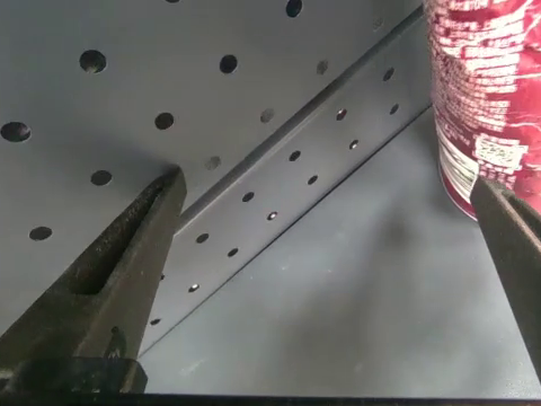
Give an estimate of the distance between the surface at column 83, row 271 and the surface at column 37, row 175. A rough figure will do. About 4 cm
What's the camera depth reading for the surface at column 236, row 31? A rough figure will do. About 11 cm
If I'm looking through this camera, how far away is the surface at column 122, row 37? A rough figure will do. About 10 cm
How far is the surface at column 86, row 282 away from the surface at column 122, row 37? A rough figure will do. About 6 cm
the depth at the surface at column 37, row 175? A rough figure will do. About 11 cm
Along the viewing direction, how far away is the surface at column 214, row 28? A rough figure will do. About 11 cm
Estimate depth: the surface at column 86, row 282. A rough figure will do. About 8 cm
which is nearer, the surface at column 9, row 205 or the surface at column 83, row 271 The surface at column 83, row 271
